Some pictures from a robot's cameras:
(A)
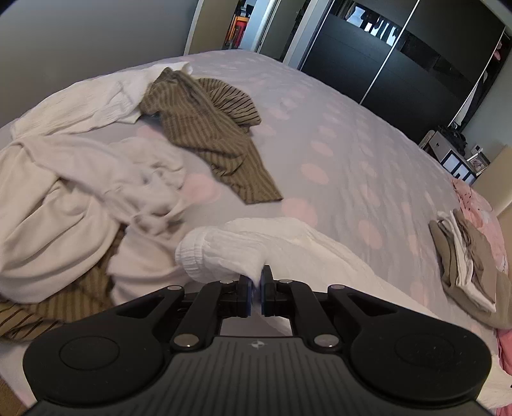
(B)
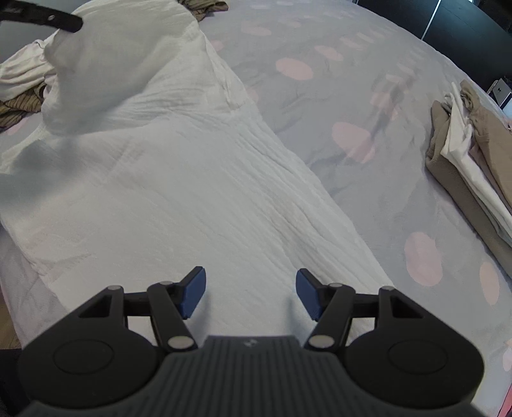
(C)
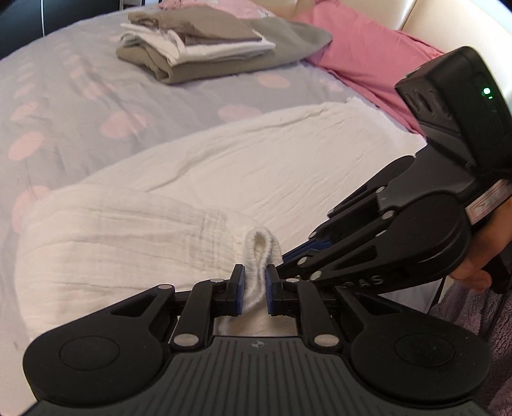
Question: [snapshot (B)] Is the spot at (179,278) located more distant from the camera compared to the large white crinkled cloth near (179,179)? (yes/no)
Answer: No.

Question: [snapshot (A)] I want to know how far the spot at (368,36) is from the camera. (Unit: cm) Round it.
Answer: 165 cm.

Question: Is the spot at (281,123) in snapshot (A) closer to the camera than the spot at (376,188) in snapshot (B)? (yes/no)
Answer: No.

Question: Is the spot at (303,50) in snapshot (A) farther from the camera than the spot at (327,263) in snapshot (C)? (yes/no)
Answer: Yes.

